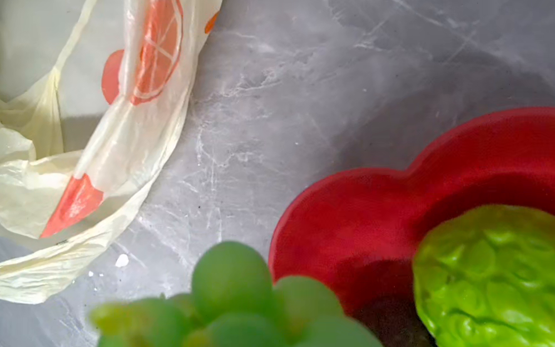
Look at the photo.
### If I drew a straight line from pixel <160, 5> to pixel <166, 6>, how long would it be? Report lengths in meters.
approx. 0.005 meters

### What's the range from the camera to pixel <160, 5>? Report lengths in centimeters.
approx. 15.3 centimeters

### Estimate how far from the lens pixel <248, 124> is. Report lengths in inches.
approx. 9.6 inches

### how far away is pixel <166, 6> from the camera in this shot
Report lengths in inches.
approx. 6.2 inches

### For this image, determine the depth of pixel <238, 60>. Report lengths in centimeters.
approx. 24.2 centimeters

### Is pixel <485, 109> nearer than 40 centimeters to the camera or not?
yes

